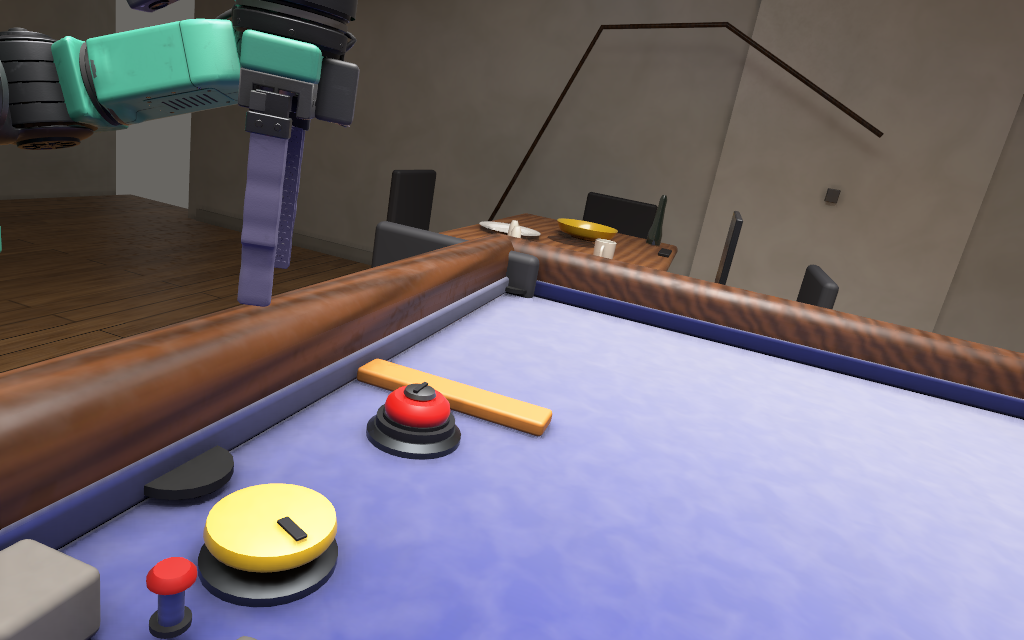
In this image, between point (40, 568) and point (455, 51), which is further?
point (455, 51)

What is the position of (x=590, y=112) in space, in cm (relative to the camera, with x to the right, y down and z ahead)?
(51.7, -136.7, 419.0)

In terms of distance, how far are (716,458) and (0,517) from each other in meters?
0.77

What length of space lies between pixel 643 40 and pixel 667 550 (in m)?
3.95

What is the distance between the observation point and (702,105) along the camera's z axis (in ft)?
13.04

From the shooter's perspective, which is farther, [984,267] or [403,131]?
[403,131]

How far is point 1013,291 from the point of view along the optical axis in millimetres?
3687

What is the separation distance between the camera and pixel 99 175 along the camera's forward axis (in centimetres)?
555.8

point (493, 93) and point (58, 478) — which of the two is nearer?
point (58, 478)

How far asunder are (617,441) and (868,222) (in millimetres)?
3608

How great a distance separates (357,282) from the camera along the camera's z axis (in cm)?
95.9

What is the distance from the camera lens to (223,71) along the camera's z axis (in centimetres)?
60.1

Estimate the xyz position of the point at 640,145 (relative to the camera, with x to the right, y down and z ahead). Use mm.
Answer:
(836, -1136, 4139)

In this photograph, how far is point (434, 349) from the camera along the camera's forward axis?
3.571 feet

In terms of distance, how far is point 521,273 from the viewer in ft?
5.01

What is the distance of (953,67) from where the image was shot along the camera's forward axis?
3500 mm

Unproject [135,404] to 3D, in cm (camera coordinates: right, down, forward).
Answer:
(-32.9, 7.4, 55.6)

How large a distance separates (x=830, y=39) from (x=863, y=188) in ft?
2.87

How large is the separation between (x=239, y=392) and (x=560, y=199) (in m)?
3.86

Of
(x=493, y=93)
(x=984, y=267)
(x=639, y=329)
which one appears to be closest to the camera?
(x=639, y=329)

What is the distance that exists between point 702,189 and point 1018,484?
3.32 m

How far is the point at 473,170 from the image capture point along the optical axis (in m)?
4.52

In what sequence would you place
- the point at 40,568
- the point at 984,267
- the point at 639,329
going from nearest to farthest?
1. the point at 40,568
2. the point at 639,329
3. the point at 984,267
